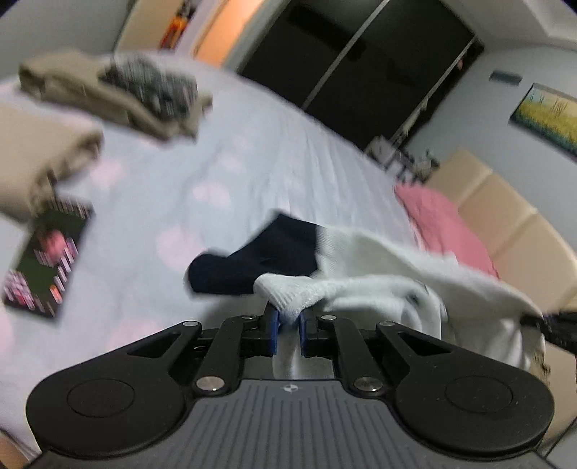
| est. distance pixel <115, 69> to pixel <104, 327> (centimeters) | 51.1 |
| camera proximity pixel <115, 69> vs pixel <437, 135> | pixel <115, 69> |
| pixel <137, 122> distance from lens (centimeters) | 44.5 |
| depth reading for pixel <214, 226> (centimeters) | 41.2 |
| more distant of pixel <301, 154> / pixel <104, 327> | pixel <301, 154> |
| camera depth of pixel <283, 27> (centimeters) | 175.2 |
